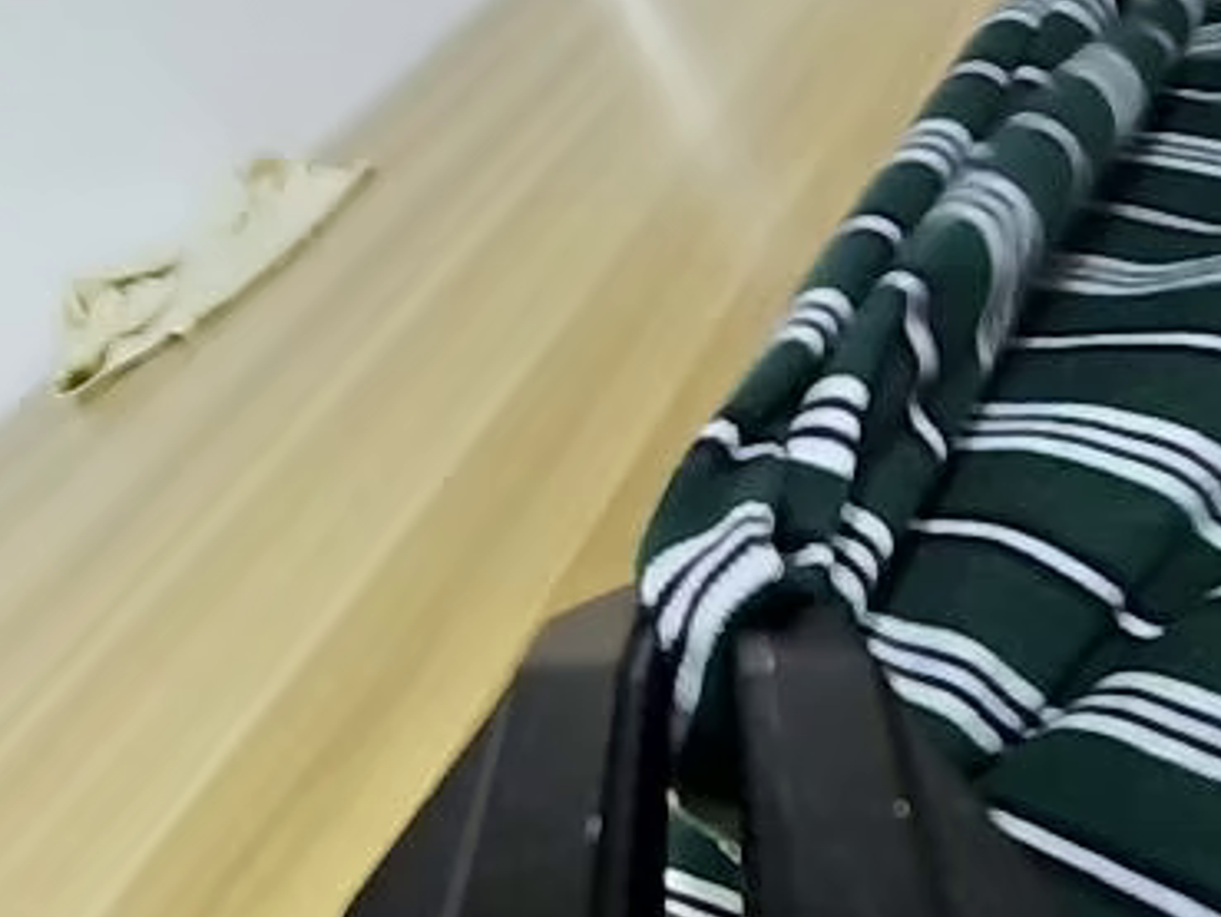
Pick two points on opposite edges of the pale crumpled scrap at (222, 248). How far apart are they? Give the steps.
Real span ≈ 22.3 cm
Edges: (54, 364), (343, 166)
Span in pixels = √((343 - 54)² + (364 - 166)²) = 350 px
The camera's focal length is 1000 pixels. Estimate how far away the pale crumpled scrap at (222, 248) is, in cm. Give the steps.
Distance = focal length · real span / span in pixels = 1000 · 22.3 / 350 = 63.7 cm
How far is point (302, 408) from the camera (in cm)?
39.6
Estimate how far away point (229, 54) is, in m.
0.720
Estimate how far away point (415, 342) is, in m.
0.386
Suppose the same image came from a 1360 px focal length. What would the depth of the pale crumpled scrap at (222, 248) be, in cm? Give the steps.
Distance = focal length · real span / span in pixels = 1360 · 22.3 / 350 = 86.7 cm
